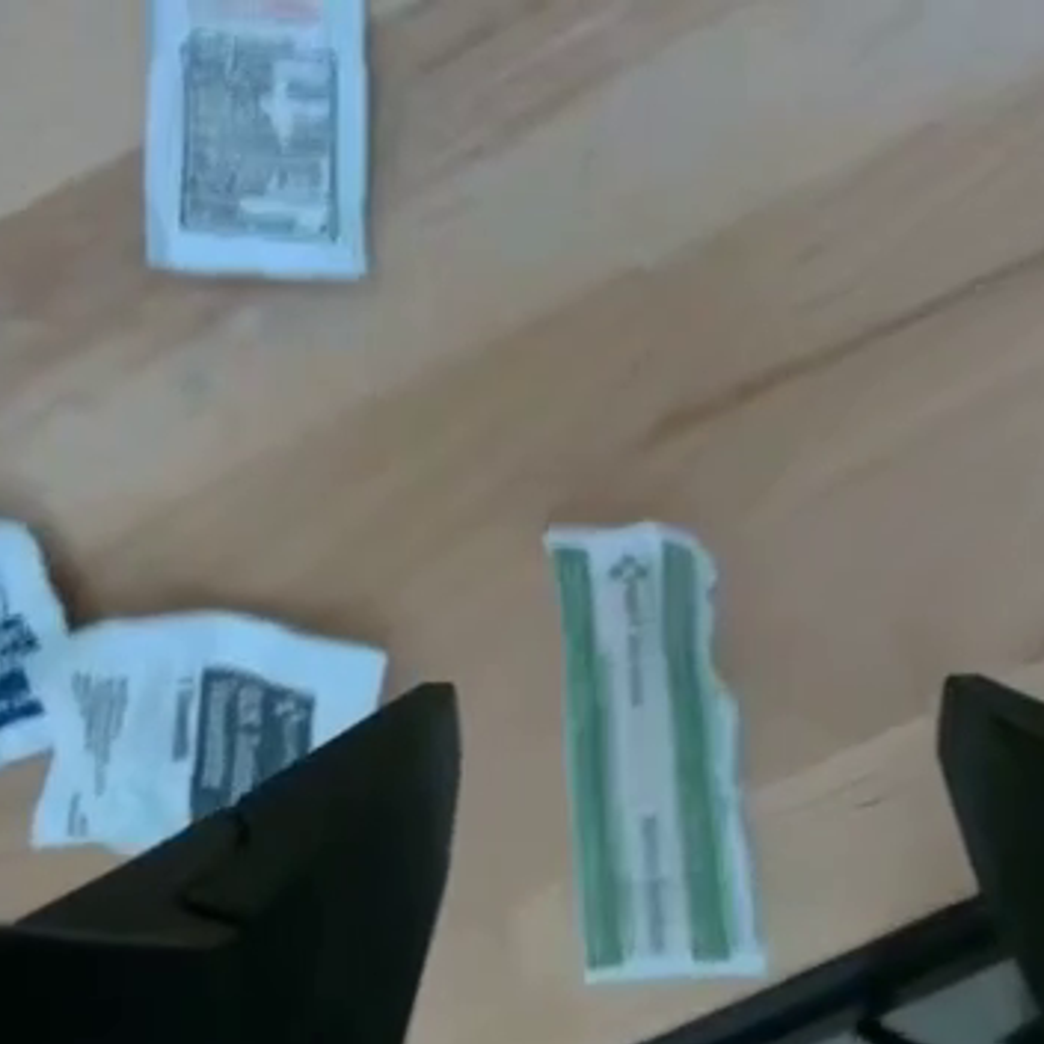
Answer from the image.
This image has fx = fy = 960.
A grasp on the narrow grey-green wrapped strip at 653,751 requires a jaw opening of about 1.2 in.
